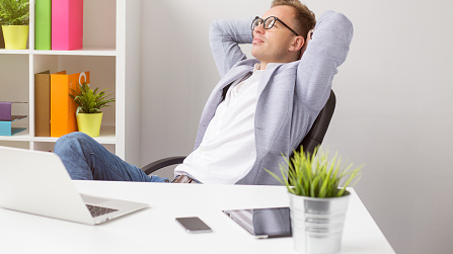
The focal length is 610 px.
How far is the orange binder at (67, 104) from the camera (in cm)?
304.9
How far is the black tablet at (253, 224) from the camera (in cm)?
136.9
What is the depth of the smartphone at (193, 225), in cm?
133.7
